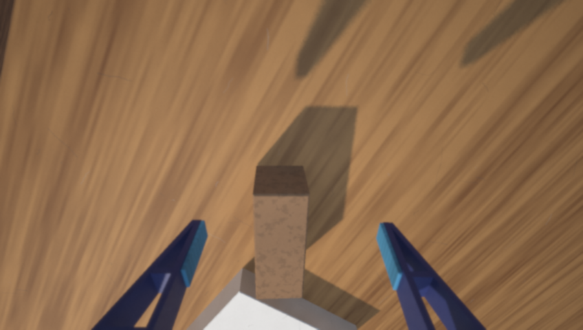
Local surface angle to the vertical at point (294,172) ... 0 degrees
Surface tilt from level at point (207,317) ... 90 degrees
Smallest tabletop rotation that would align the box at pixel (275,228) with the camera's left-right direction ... 88 degrees
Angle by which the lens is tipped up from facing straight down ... 25 degrees
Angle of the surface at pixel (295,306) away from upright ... 0 degrees
